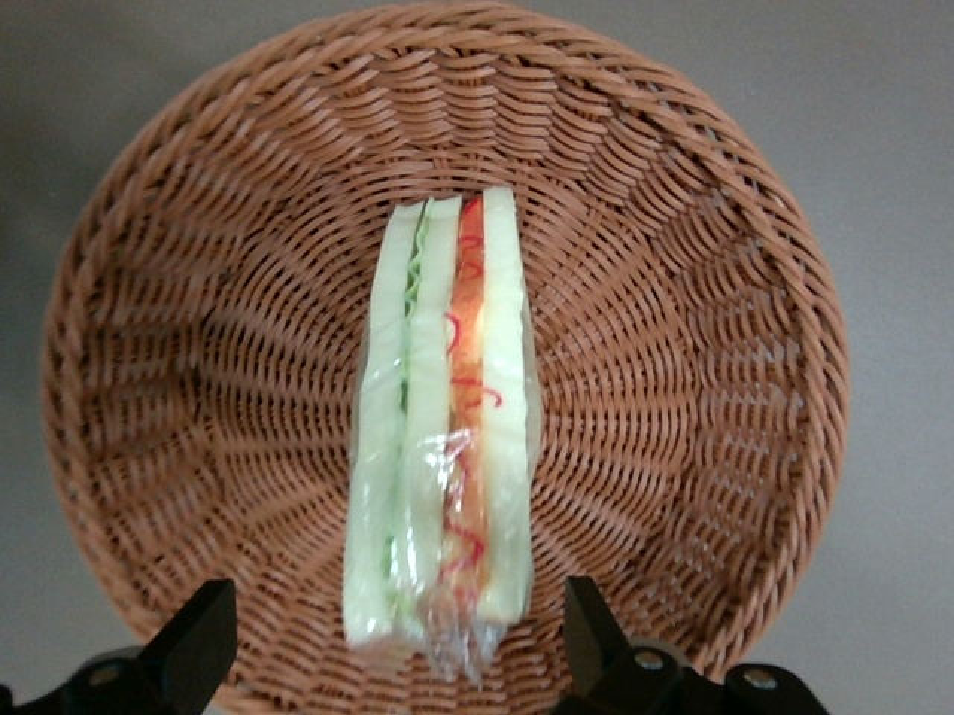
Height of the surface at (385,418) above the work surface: 0.096 metres
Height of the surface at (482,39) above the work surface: 0.056 metres
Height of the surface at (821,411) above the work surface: 0.059 metres
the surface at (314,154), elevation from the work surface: 0.024 metres
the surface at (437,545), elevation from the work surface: 0.120 metres
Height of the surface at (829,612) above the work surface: 0.000 metres
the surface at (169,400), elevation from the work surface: 0.024 metres
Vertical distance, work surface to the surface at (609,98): 0.053 metres
